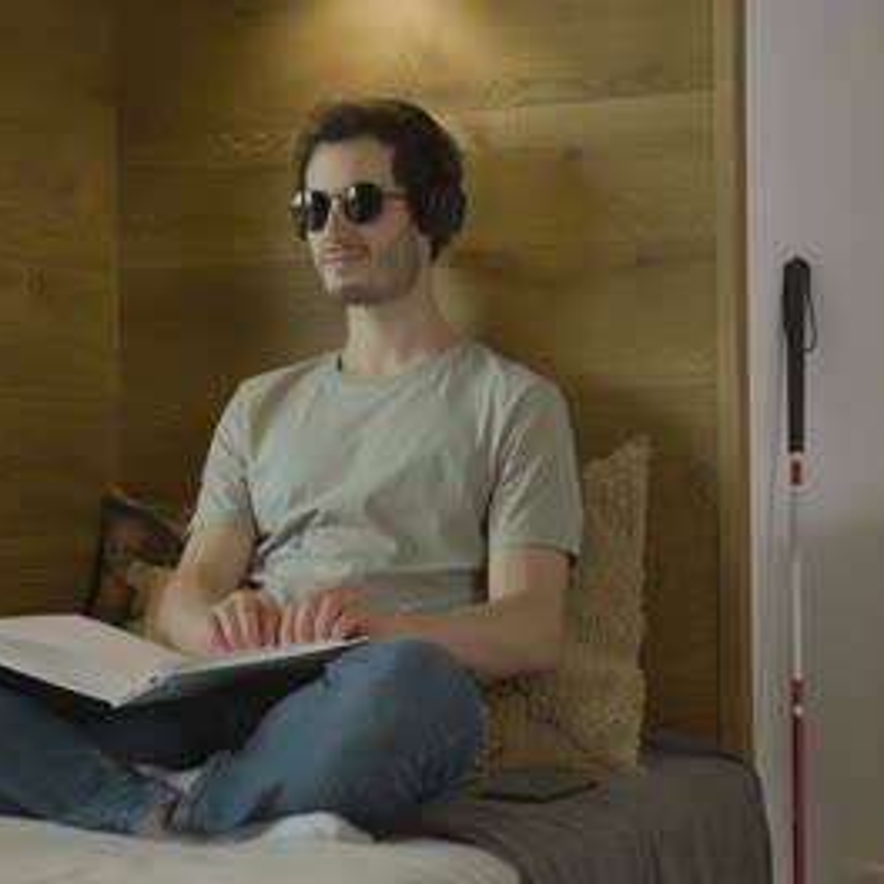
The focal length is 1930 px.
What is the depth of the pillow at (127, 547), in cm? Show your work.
Endpoints: (140, 499), (119, 626)
True size ≈ 20.2 cm
Size in pixels = sqrt((140 - 119)^2 + (626 - 499)^2) = 129 px
Distance from the camera = focal length * true size / size in pixels = 1930 * 20.2 / 129 = 302.2 cm
